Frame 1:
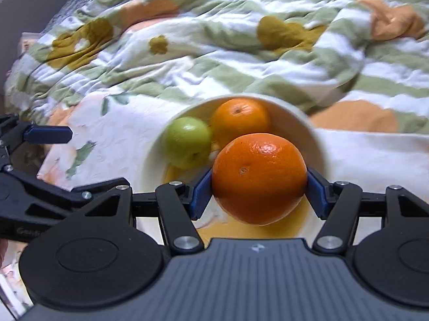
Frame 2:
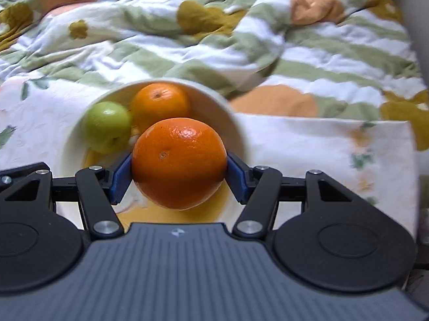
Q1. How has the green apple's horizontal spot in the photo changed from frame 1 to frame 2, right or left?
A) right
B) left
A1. B

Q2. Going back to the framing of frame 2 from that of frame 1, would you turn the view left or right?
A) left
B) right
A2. B

